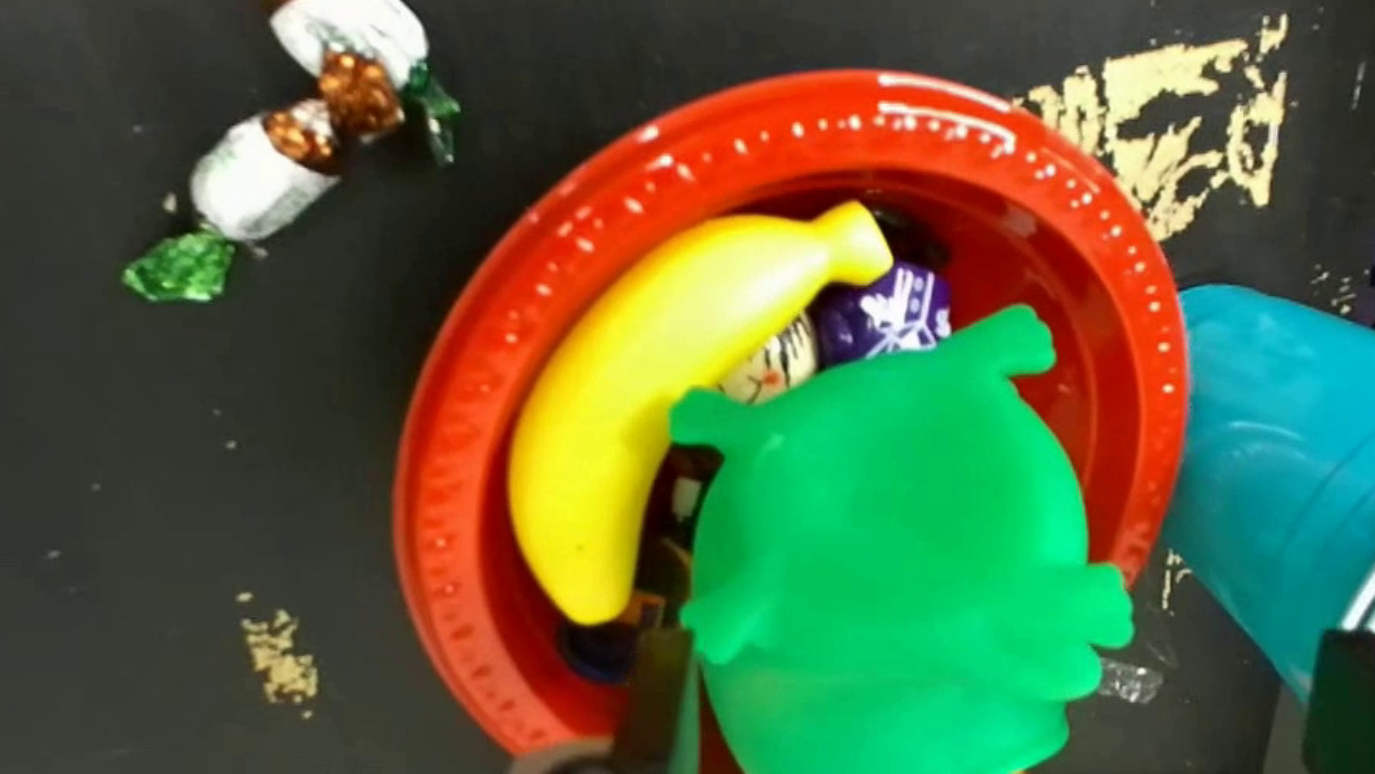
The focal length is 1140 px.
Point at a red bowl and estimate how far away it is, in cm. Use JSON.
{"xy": [453, 464], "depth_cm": 20.8}
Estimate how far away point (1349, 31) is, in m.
0.282
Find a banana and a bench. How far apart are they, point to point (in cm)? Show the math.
Banana: at (616, 402), depth ~ 20.6 cm
Bench: at (20, 604), depth ~ 25.3 cm
Gap in the image plane ~ 14.5 cm
Depth gap = 25.3 - 20.6 = 4.7 cm
Total distance = sqrt(gap in the image plane**2 + depth gap**2) = sqrt(14.5**2 + 4.7**2) = 15.2 cm
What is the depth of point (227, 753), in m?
0.288
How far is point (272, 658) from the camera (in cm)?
27.9
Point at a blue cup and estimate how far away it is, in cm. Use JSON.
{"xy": [1337, 464], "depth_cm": 21.7}
